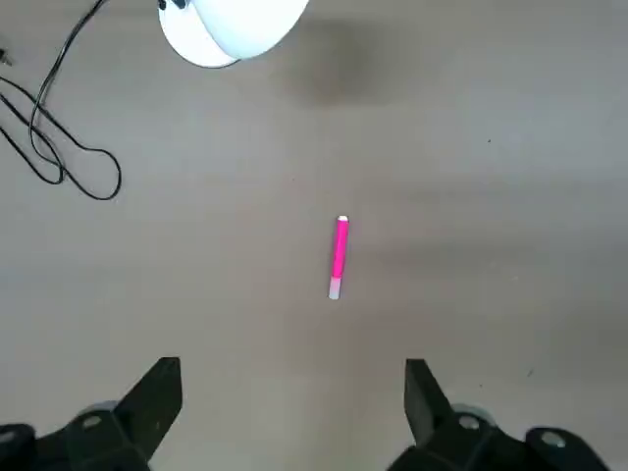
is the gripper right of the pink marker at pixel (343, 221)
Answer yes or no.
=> no
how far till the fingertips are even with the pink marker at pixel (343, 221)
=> Close to 17.3 inches.
